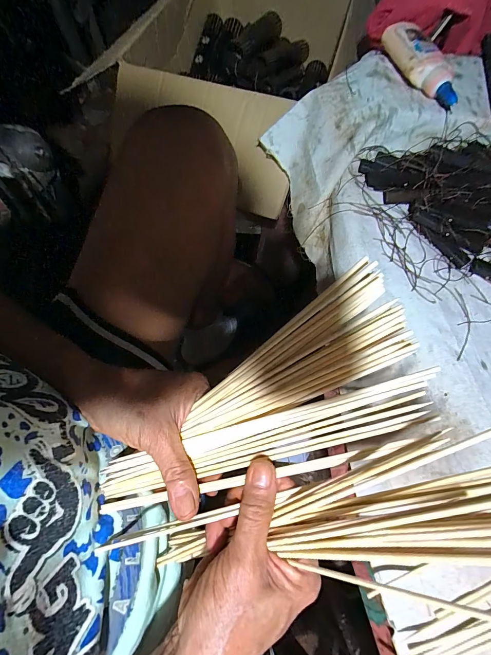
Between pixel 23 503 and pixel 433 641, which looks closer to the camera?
pixel 23 503

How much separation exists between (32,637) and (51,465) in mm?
85

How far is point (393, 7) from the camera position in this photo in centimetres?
42.2

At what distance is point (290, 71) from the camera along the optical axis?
0.746 meters

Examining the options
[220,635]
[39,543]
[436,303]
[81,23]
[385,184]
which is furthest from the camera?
[81,23]

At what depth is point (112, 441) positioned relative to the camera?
0.266 m

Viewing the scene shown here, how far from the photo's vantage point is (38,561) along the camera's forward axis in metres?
0.190

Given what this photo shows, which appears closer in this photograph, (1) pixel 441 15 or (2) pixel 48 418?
(2) pixel 48 418

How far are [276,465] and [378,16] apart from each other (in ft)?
1.959

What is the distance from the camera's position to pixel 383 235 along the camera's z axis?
325 mm

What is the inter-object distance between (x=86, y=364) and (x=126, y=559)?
149mm

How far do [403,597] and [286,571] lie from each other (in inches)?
3.99

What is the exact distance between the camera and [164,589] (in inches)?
10.38

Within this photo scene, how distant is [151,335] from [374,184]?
0.977 ft

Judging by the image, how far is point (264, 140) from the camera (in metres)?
0.408

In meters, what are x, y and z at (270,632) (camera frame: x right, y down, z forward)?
(0.014, 0.169, 0.174)

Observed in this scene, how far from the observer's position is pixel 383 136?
346mm

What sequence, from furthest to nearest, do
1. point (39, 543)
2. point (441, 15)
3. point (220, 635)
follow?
point (441, 15) > point (39, 543) > point (220, 635)

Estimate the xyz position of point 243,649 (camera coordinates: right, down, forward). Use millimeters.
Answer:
(-1, 174, 169)

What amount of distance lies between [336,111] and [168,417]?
1.231ft

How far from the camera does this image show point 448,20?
1.305 ft

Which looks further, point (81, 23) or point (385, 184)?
point (81, 23)

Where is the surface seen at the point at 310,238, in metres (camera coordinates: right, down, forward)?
(0.082, -0.111, 0.391)
